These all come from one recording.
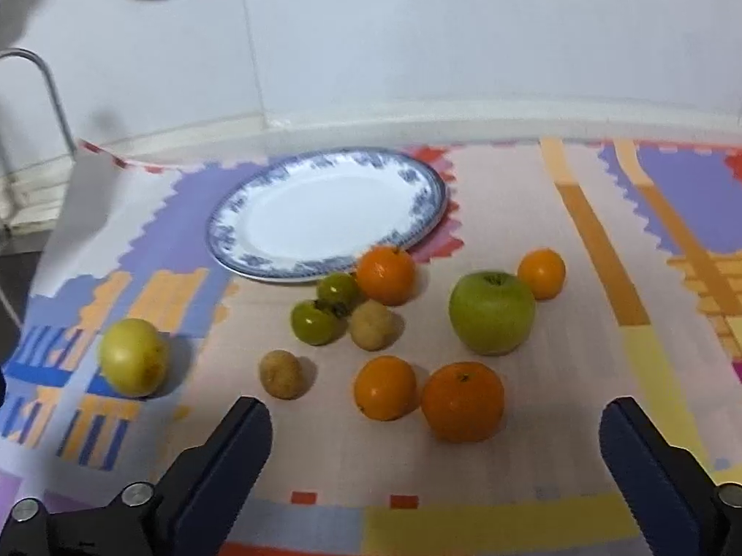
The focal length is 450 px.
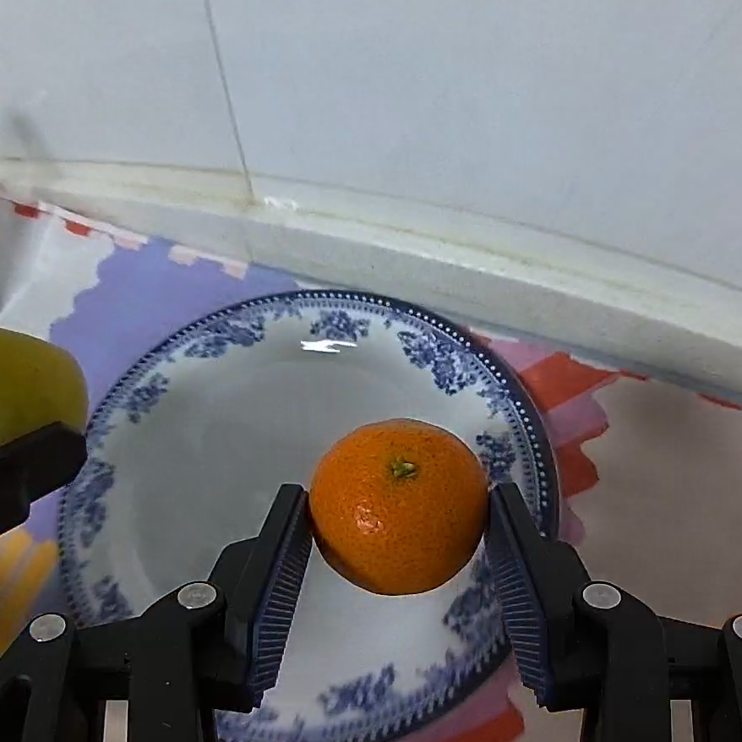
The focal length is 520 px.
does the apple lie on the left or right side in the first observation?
Right
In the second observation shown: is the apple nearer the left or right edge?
Left
